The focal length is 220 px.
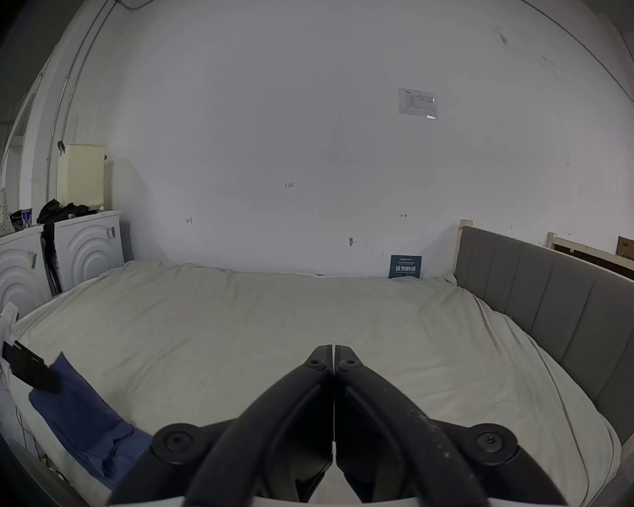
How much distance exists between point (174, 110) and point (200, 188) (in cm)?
61.0

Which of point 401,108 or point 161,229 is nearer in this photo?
point 401,108

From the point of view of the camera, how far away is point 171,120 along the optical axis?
1.117 meters

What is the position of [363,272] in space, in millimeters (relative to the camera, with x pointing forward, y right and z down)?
(1205, 255, 103)

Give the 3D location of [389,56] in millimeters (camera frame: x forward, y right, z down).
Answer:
(900, 381, -1122)

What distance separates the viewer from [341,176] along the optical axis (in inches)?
43.50

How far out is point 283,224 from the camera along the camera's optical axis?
1.193m

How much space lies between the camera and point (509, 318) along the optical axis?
0.544m

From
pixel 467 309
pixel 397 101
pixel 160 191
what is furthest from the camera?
pixel 160 191

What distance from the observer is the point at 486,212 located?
3.446 ft

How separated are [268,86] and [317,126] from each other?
0.394 m

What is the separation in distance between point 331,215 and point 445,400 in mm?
970

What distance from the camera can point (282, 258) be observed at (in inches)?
48.60

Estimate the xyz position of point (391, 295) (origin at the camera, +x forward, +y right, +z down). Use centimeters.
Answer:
(88.8, 30.7, 17.7)

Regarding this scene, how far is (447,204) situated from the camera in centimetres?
107.2

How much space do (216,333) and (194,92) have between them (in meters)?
1.421

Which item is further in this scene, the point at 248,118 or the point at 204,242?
the point at 204,242

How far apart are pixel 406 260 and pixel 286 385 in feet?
3.933

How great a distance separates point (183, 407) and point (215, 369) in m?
0.133

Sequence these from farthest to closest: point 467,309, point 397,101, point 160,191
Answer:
point 160,191, point 397,101, point 467,309

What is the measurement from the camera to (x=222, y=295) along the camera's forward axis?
860mm

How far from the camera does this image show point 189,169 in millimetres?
1180
